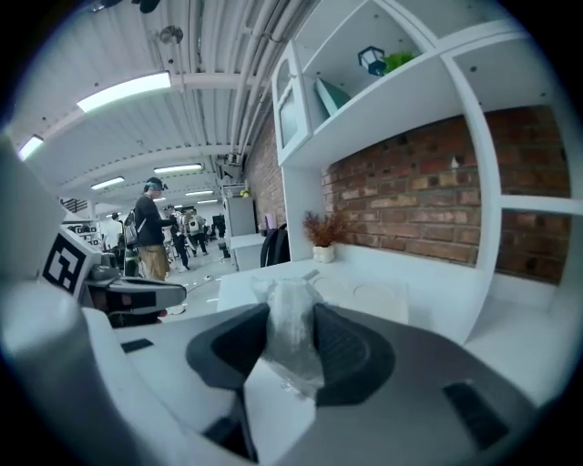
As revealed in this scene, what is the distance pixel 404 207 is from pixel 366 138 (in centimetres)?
29.4

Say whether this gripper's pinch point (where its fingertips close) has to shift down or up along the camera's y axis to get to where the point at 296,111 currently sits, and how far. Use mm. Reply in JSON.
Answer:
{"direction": "up", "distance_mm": 522}

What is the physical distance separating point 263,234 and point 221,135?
93.57 inches

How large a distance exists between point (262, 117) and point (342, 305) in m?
2.456

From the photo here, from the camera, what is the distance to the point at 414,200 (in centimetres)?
39.9

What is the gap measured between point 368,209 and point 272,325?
2.133 feet

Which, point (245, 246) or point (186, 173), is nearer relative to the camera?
point (245, 246)

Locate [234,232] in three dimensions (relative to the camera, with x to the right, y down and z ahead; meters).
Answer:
(-1.160, -0.037, 2.631)

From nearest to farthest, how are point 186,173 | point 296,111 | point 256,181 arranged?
point 296,111, point 256,181, point 186,173

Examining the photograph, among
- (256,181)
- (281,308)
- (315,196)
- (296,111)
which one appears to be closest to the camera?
(281,308)

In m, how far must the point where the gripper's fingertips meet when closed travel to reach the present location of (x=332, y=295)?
0.200

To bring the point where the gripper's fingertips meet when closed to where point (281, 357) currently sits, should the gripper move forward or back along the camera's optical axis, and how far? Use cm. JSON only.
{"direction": "back", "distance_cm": 3.0}

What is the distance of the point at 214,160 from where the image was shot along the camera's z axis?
3.178 m

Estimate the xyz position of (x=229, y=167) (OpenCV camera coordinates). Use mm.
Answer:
(-1760, -1851, 3403)

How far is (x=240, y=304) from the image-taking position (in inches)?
14.78

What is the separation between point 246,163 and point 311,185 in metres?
3.114

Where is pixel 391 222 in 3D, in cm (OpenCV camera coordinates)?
(41.0, -5.0, 49.9)

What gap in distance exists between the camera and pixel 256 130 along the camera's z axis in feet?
6.586

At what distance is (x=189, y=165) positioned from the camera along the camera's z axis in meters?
2.575

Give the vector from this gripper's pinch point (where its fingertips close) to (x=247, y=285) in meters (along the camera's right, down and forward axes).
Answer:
(-0.167, 0.144, 0.391)

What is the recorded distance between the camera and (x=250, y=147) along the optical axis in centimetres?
255.7

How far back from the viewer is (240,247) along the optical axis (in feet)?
4.809

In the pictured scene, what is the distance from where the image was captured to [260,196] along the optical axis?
2.347m

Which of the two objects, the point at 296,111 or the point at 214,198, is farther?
the point at 214,198

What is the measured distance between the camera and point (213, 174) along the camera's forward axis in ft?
12.543

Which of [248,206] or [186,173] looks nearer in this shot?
[248,206]

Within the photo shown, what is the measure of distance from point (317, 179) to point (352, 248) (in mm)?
427
